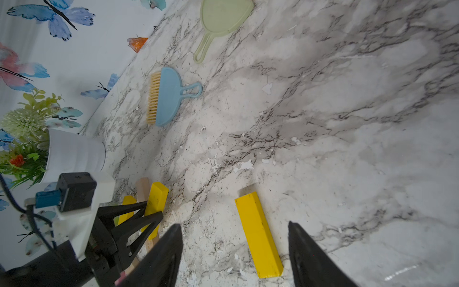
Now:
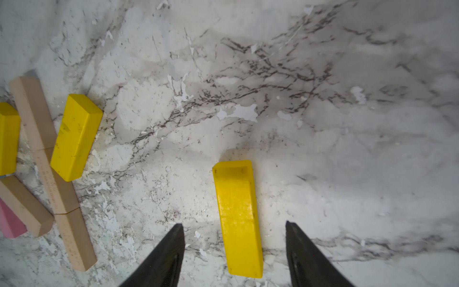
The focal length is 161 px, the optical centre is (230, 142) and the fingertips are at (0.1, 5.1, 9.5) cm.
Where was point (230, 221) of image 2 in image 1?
[251, 234]
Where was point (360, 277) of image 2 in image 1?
[353, 261]
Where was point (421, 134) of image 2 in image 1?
[334, 150]
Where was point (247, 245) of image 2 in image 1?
[264, 248]
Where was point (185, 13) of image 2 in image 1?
[212, 129]
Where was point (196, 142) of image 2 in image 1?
[225, 189]
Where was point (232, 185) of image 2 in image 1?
[247, 208]
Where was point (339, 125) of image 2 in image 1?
[293, 158]
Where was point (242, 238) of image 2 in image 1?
[261, 245]
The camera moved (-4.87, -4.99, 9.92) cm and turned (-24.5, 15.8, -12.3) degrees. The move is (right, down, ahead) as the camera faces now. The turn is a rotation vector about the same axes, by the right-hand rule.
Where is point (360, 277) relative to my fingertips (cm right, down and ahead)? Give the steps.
Same point in image 1: (353, 261)
Lens distortion: small
With the camera's turn undone = (353, 261) rotated by (24.5, -15.8, 12.3) degrees = (266, 181)
Parallax in y = 181 − 277 = -96 px
Pixels from centre = 181 − 142 = 39 px
Depth = (focal length × move down − pixels from centre × move ahead) ÷ parallax = (161 × (-4.99) − 39 × 9.92) ÷ (-96) = (-803.39 − 386.88) ÷ (-96) = -1190.27 ÷ (-96) = 12.4 cm
Right of the camera ≈ 10.1 cm
Down from the camera ≈ 9.7 cm
Offset = (right, down, depth) − fingertips = (10.1, 9.7, 12.4) − (0.1, 5.1, 9.5) = (10.0, 4.6, 2.9) cm
Is that point where the fingertips would close? no
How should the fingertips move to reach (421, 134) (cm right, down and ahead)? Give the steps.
Same point in image 1: (334, 150)
Lens distortion: small
With the camera's turn undone = (334, 150) rotated by (24.5, -15.8, 12.3) degrees = (286, 98)
Parallax in x = 286 − 421 = -135 px
Pixels from centre = 286 − 230 = 56 px
Depth = (focal length × move right − pixels from centre × move ahead) ÷ parallax = (161 × (-4.87) − 56 × 9.92) ÷ (-135) = (-784.07 − 555.52) ÷ (-135) = -1339.59 ÷ (-135) = 9.9 cm
Right of the camera = (x − centre x) × depth ÷ focal length = (421 − 230) × 9.9 ÷ 161 = 11.7 cm
Down from the camera = (y − centre y) × depth ÷ focal length = (134 − 142) × 9.9 ÷ 161 = -0.5 cm
Offset = (right, down, depth) − fingertips = (11.7, -0.5, 9.9) − (0.1, 5.1, 9.5) = (11.6, -5.6, 0.4) cm
Is that point where the fingertips would close? no
